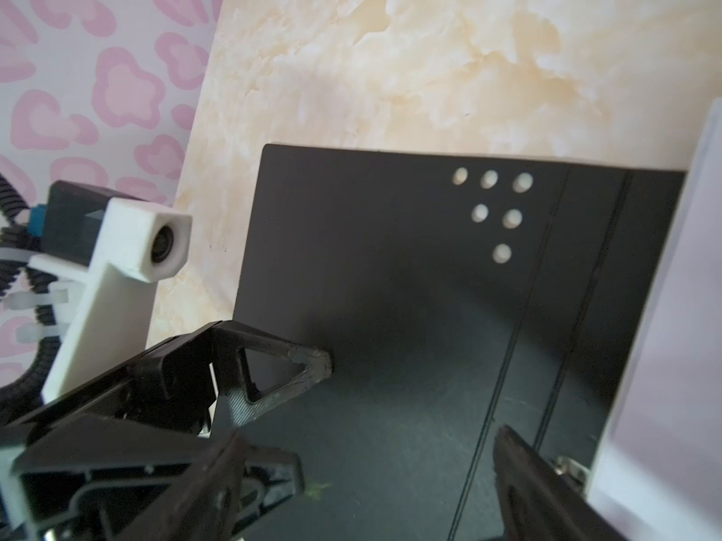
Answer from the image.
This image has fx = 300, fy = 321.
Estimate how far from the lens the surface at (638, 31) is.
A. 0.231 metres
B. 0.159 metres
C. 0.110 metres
C
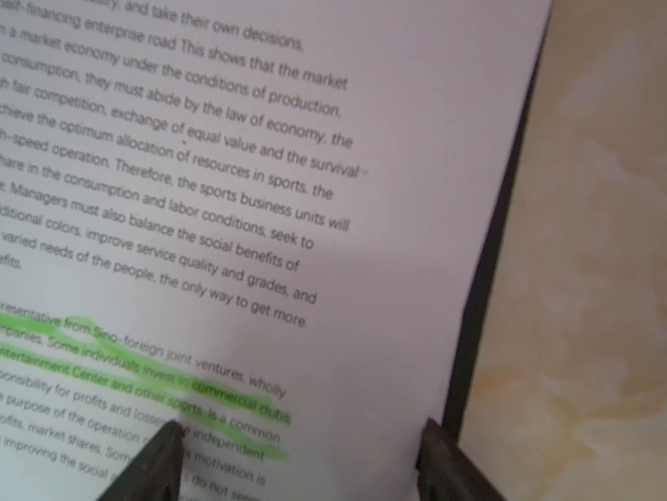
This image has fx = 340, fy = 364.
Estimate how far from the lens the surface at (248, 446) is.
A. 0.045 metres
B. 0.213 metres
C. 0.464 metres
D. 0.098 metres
D
